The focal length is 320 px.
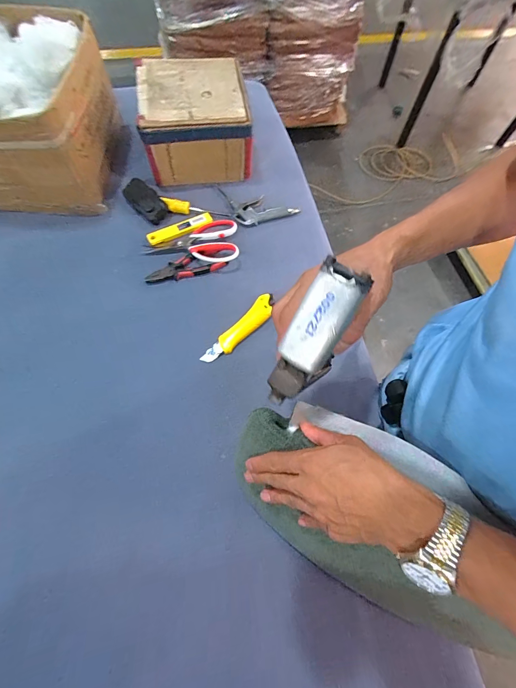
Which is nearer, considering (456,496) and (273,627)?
(456,496)

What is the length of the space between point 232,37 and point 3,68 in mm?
1318

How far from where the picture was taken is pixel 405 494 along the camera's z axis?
24.5 centimetres

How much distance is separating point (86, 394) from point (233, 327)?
0.860 feet

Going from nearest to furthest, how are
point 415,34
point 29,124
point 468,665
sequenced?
point 468,665 < point 29,124 < point 415,34

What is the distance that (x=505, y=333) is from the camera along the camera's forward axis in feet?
0.756

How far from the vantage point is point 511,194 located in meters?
0.309

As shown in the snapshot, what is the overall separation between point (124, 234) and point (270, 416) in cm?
50.9

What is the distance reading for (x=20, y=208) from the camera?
2.122 feet

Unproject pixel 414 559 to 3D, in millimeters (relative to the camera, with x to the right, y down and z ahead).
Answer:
(113, 156, 229)

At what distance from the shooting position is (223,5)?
132.2 cm

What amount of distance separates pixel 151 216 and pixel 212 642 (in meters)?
0.700

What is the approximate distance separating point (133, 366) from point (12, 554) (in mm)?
291

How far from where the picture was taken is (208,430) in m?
0.512

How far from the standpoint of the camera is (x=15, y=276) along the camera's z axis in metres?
0.587

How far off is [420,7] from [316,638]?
2.588 metres

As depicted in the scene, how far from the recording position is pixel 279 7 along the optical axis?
4.242 feet

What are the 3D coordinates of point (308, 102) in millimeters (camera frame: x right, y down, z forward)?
(264, -1263, 1655)

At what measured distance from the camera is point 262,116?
0.858 meters

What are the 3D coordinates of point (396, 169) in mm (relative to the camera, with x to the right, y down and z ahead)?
(790, -997, 1809)

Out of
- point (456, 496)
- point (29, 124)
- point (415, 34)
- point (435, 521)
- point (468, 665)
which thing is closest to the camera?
point (435, 521)

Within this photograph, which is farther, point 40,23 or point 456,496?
point 40,23
